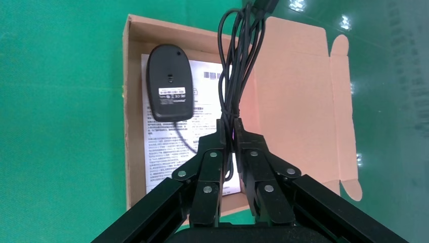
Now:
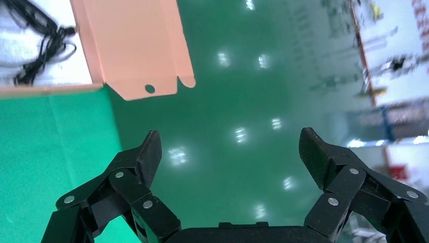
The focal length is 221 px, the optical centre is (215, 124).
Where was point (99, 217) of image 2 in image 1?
on the gripper
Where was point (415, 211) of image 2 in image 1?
on the gripper
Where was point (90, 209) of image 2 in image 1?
on the gripper
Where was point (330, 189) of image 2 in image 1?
on the gripper
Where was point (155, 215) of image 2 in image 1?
on the gripper
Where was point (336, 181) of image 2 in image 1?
on the gripper
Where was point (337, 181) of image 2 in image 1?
on the gripper
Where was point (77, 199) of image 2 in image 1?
on the gripper
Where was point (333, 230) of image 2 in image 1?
on the gripper
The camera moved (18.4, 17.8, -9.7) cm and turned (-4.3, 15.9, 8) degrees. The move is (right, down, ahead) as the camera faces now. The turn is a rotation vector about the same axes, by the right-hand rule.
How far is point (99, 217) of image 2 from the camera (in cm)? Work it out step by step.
Same point in image 1: it moves with the camera, so can't triangulate
Depth ~ 9.4 cm
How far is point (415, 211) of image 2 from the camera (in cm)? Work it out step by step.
Same point in image 1: it moves with the camera, so can't triangulate
Depth ~ 7.8 cm
